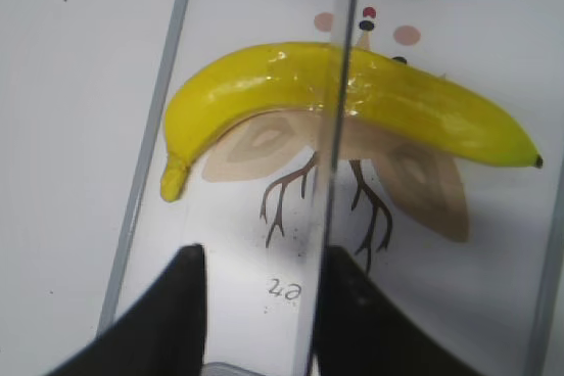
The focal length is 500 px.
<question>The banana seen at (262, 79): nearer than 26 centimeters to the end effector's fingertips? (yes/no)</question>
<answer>Yes</answer>
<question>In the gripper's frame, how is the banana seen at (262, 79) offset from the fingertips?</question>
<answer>Right by 0.1 centimeters / up by 2.0 centimeters / forward by 14.0 centimeters</answer>
